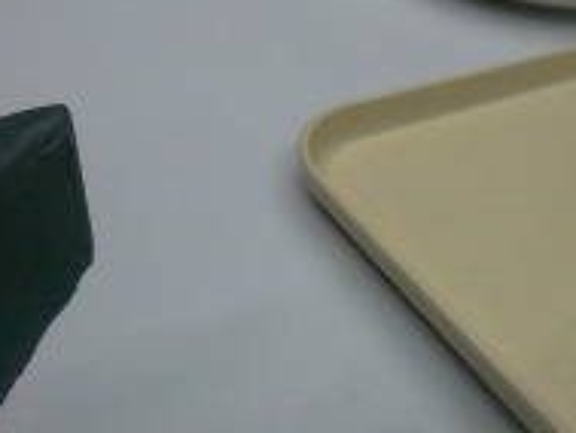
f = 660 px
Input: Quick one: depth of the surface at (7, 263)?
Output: Estimated at 0.071 m.
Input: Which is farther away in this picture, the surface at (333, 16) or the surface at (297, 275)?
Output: That's the surface at (333, 16).
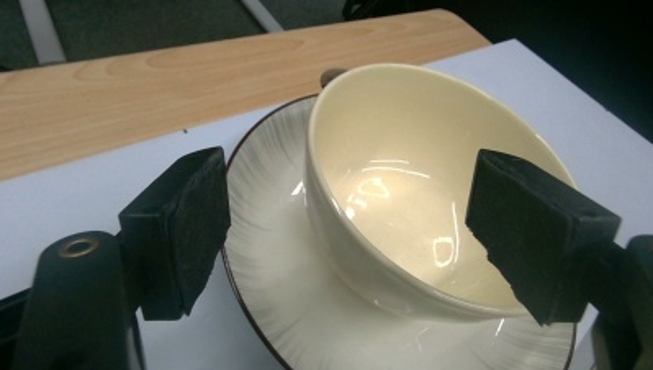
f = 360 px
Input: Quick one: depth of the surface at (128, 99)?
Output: Estimated at 0.235 m.
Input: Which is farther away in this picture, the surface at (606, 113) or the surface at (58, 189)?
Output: That's the surface at (606, 113).
